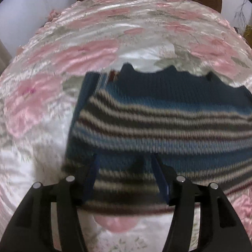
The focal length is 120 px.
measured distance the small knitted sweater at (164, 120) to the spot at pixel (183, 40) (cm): 37.5
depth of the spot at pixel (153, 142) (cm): 16.3
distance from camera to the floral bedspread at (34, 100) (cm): 21.5
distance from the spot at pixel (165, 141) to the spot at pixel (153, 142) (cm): 1.7
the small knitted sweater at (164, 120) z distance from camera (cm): 17.7
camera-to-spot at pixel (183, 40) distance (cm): 32.2
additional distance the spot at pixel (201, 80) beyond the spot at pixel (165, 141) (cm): 7.9
